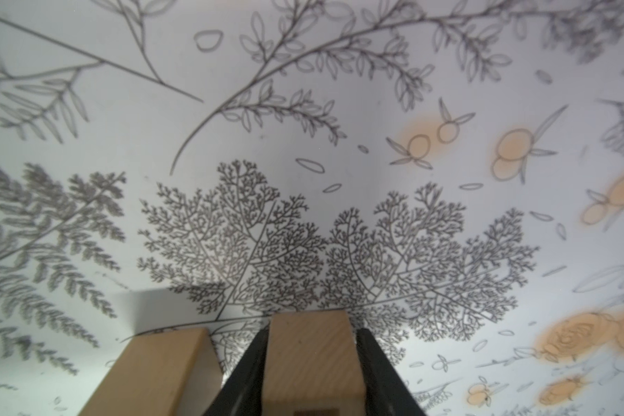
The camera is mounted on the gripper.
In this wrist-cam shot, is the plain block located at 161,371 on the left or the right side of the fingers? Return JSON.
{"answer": "left"}

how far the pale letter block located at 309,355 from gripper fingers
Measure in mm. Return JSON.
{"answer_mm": 19}

